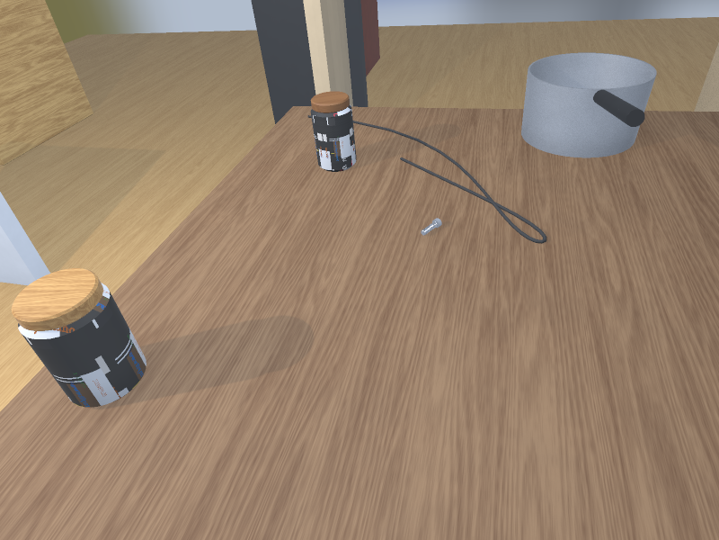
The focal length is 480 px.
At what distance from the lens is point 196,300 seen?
605 millimetres

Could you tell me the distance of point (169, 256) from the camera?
68.4 cm

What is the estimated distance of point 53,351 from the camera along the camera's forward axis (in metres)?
0.428

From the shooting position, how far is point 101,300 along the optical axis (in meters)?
0.447

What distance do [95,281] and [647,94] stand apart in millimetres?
831

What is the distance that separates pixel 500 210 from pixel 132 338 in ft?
1.670

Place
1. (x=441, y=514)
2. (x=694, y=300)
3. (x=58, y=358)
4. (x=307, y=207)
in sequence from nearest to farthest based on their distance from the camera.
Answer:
(x=441, y=514) < (x=58, y=358) < (x=694, y=300) < (x=307, y=207)

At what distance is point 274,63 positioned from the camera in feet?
8.670

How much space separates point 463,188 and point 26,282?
5.934 ft

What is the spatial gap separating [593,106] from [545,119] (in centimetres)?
7.6

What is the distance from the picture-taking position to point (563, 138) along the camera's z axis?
80.7 cm

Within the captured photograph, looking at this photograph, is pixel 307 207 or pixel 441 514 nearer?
pixel 441 514

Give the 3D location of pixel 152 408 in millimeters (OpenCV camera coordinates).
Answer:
(-206, 138, 480)

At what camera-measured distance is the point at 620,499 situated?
0.375 meters

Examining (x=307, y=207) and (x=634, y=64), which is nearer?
(x=307, y=207)

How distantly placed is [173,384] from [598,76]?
894 mm

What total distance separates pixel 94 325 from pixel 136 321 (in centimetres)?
15.0

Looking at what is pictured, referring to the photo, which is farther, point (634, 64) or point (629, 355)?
point (634, 64)

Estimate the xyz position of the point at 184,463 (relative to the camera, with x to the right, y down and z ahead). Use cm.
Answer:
(-15.6, 17.2, 43.0)

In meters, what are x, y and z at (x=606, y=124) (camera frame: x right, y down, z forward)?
(0.397, -0.234, 0.775)

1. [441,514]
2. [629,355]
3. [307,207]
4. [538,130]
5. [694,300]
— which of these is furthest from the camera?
[538,130]

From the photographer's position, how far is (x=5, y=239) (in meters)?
1.709

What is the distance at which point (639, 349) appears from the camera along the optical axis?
488mm
